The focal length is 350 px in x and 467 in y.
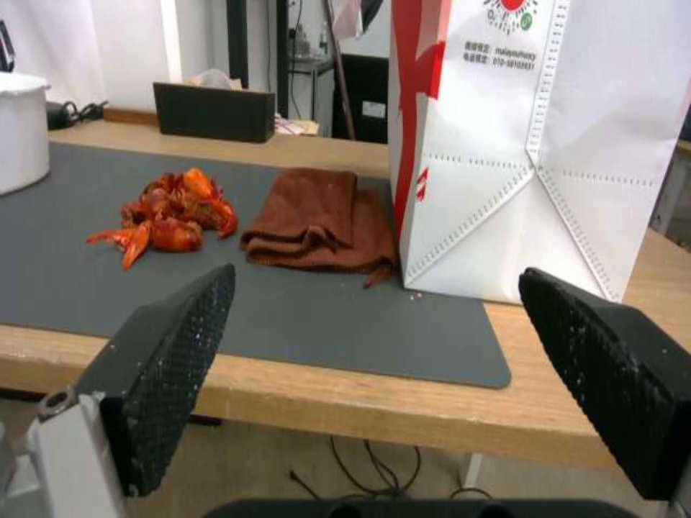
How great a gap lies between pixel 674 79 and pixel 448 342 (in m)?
0.226

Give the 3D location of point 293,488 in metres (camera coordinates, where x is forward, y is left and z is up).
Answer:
(1.041, 0.163, -0.505)

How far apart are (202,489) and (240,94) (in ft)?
2.765

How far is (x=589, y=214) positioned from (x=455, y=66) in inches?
6.15

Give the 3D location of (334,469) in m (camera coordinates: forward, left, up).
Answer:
(1.092, 0.042, -0.484)

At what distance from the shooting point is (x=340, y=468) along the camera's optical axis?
43.03 inches

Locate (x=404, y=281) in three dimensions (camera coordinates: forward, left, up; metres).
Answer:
(0.322, -0.053, -0.013)

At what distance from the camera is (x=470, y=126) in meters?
0.277

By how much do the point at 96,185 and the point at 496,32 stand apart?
516 millimetres

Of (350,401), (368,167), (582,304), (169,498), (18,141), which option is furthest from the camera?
(169,498)

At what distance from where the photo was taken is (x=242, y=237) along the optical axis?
1.188ft

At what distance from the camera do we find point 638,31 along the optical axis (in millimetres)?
258

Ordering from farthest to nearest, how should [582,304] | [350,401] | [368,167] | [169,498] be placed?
1. [169,498]
2. [368,167]
3. [350,401]
4. [582,304]

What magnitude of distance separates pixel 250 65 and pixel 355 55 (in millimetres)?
1553

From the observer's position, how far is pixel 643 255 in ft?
1.492

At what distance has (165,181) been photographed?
0.433 meters

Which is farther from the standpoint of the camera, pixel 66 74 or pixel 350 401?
pixel 66 74

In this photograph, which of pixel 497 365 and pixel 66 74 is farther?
pixel 66 74

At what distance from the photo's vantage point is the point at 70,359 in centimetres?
22.9

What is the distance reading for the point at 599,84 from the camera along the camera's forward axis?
0.890 ft

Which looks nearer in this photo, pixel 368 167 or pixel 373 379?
pixel 373 379

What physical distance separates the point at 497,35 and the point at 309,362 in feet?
0.743

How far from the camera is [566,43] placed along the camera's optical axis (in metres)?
0.263
